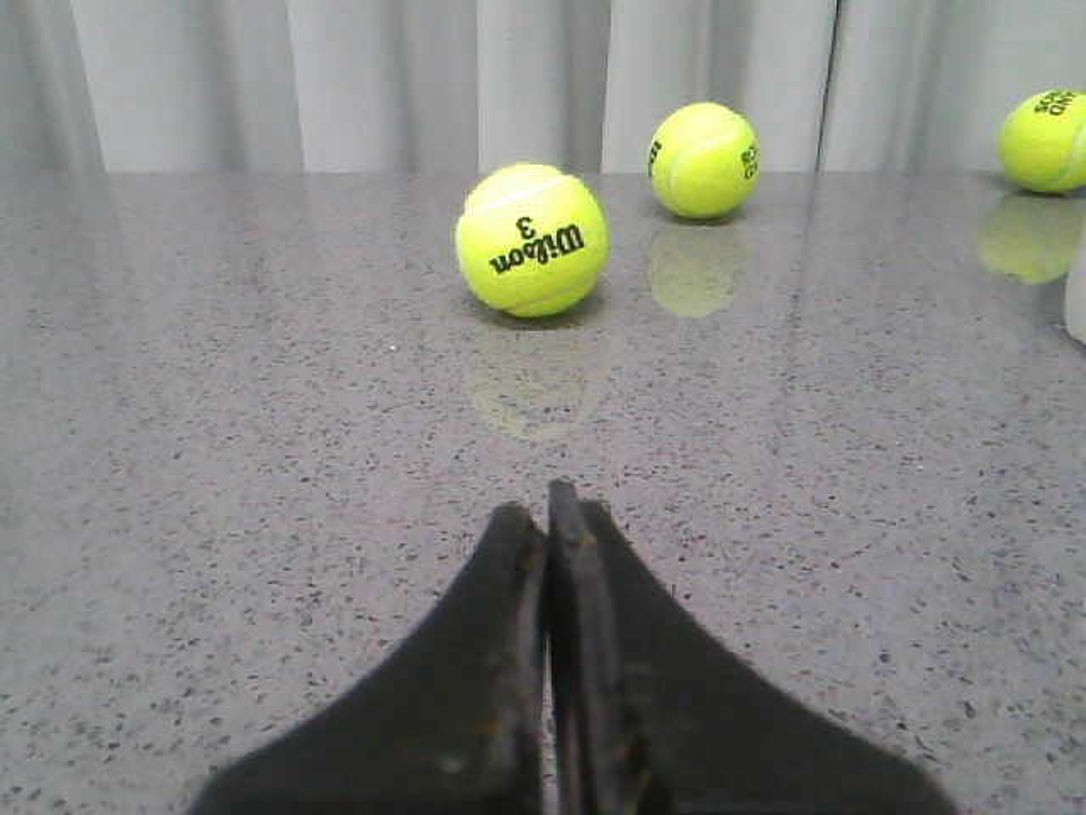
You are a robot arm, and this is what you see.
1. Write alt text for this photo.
Tennis balls on a speckled grey surface, seen past a dark gripper.
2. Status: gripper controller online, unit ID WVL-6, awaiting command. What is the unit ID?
The unit ID is WVL-6.
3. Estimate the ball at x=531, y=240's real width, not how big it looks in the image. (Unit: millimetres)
About 67 mm, judging by the image.
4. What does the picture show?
Three yellow-green tennis balls rest on a shiny, speckled grey surface in front of a pale curtain-like backdrop, with dark gripper fingers in the foreground.
